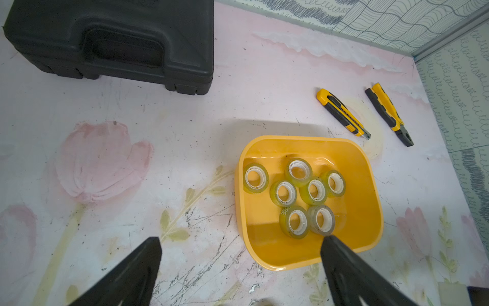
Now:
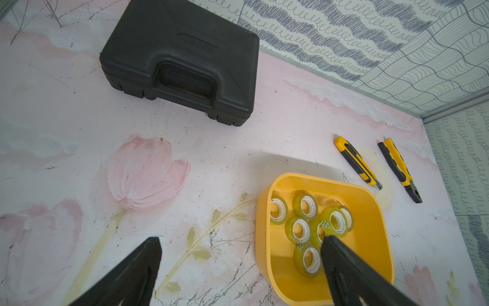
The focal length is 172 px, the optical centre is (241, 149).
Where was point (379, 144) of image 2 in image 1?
[366, 91]
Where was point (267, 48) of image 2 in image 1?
[231, 1]
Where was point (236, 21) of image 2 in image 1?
out of view
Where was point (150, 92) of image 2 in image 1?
[86, 69]
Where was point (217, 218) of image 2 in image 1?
[192, 196]
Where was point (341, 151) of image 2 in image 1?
[325, 105]
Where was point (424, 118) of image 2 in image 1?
[415, 56]
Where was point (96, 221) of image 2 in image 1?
[53, 222]
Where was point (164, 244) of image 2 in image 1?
[136, 233]
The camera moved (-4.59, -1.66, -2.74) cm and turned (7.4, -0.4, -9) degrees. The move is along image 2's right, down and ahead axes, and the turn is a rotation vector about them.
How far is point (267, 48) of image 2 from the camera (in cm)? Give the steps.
Match in image 1: (231, 1)
Lens distortion: small, but non-square pixels can throw off triangulation
Depth by eye ≈ 47.6 cm
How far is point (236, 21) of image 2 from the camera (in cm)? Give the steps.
Match in image 1: out of view, so can't triangulate
Depth by eye ≈ 42.1 cm
